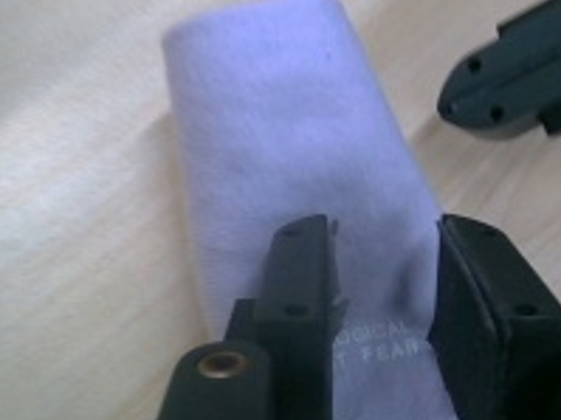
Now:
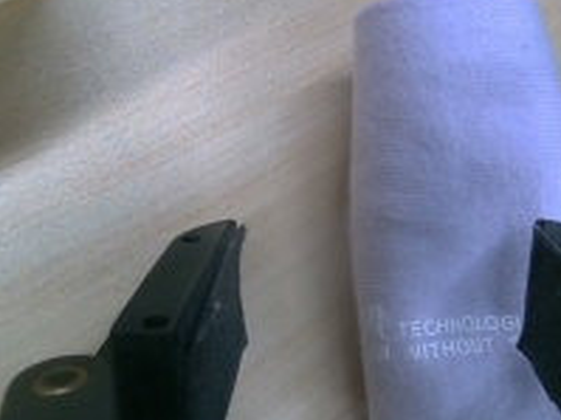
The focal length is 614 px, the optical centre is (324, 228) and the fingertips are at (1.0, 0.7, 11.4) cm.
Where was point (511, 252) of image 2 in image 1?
[353, 262]
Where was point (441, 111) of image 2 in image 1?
[251, 133]
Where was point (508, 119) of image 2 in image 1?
[322, 132]
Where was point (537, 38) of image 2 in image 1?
[340, 44]
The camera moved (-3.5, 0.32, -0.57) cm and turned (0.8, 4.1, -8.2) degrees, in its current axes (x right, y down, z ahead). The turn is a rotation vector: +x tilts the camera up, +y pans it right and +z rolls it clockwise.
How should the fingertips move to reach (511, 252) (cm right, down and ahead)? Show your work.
Same point in image 1: (353, 262)
Lens distortion: small
Corrected for the turn = (353, 262) rotated by (-0.8, -4.1, 8.2) degrees = (303, 271)
Shift in x = 303 - 511 = -208 px
Pixels from centre = 303 - 324 = -21 px
Depth = (focal length × move right - pixels from centre × move ahead) / shift = (614 × (-3.5) - (-21) × (-0.57)) / (-208) = (-2149 - 11.97) / (-208) = -2160.97 / (-208) = 10.4 cm
Right of the camera = (x - centre x) × depth / focal length = (511 - 324) × 10.4 / 614 = 3.2 cm
Down from the camera = (y - centre y) × depth / focal length = (252 - 228) × 10.4 / 614 = 0.4 cm
Offset = (right, down, depth) - fingertips = (3.2, 0.4, 10.4) - (1.0, 0.7, 11.4) = (2.2, -0.3, -1.0) cm
Is that point where the fingertips would close? maybe
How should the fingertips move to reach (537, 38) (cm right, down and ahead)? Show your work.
Same point in image 1: (340, 44)
Lens distortion: small
Corrected for the turn = (340, 44) rotated by (-0.8, -4.1, 8.2) degrees = (322, 54)
Shift in x = 322 - 537 = -215 px
Pixels from centre = 322 - 324 = -2 px
Depth = (focal length × move right - pixels from centre × move ahead) / shift = (614 × (-3.5) - (-2) × (-0.57)) / (-215) = (-2149 - 1.14) / (-215) = -2150.14 / (-215) = 10.0 cm
Right of the camera = (x - centre x) × depth / focal length = (537 - 324) × 10.0 / 614 = 3.5 cm
Down from the camera = (y - centre y) × depth / focal length = (38 - 228) × 10.0 / 614 = -3.1 cm
Offset = (right, down, depth) - fingertips = (3.5, -3.1, 10.0) - (1.0, 0.7, 11.4) = (2.5, -3.8, -1.4) cm
Is that point where the fingertips would close? no
